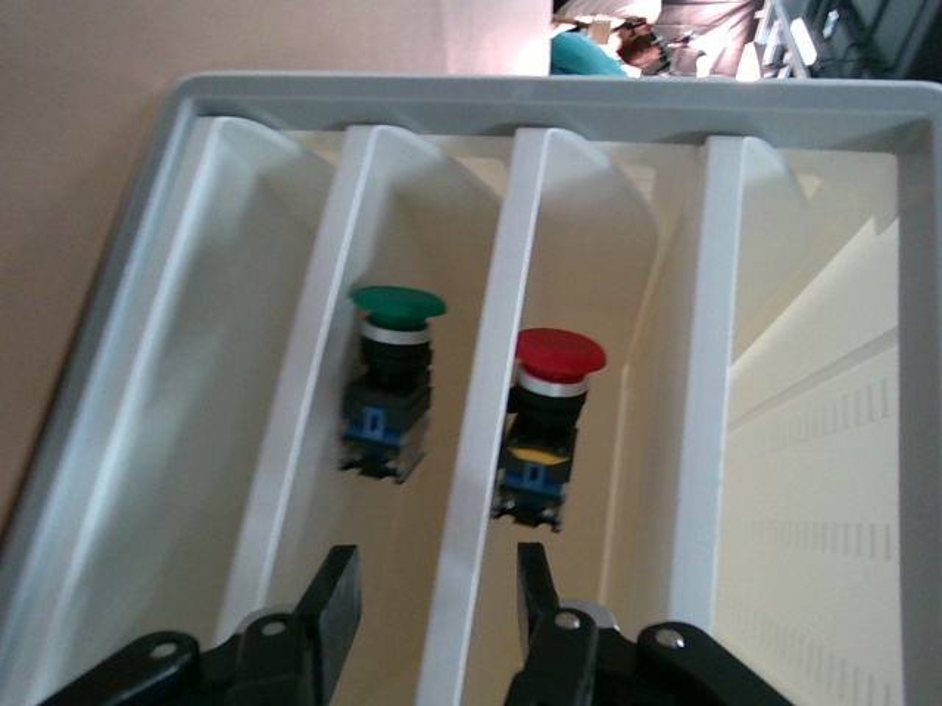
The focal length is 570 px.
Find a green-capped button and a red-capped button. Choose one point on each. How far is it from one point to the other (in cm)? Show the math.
Green-capped button: pixel (398, 308), depth ≈ 22.5 cm
Red-capped button: pixel (554, 353), depth ≈ 21.7 cm
Difference in the image plane ≈ 6.3 cm
Depth difference = 22.5 − 21.7 = 0.8 cm
Total distance = √(difference in the image plane² + depth difference²) = √(6.3² + 0.8²) = 6.4 cm
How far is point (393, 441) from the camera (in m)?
0.234
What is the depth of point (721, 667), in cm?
9.8
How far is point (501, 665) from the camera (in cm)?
21.3
